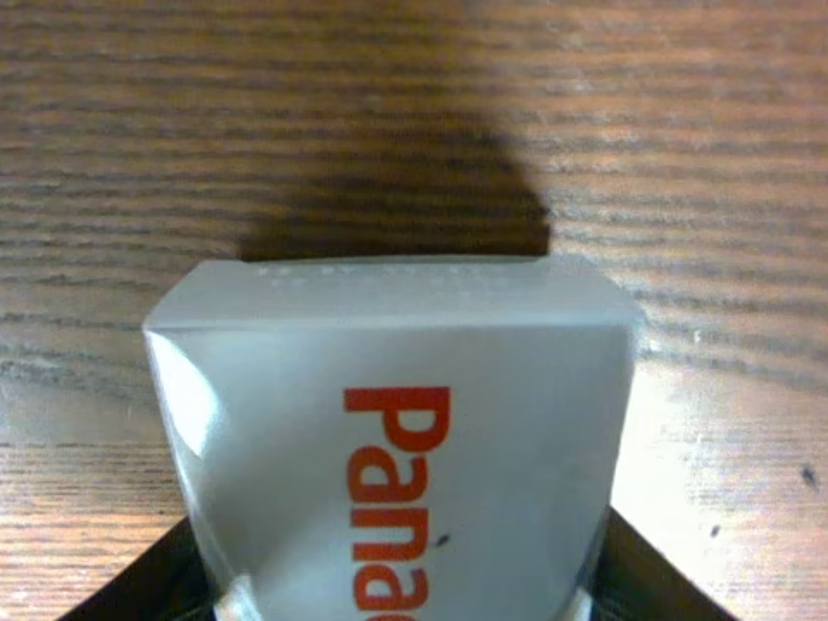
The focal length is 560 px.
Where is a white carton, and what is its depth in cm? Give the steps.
Position in the image: (394, 390)
Edges: (171, 439), (618, 439)
Span in the image = 618 − 171 = 447 px
Real span ≈ 5.0 cm
Distance = focal length × real span / span in the image = 560 × 5.0 / 447 = 6.3 cm
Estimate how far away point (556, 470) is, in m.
0.063
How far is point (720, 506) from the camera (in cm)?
9.8
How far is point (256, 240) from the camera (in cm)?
8.0
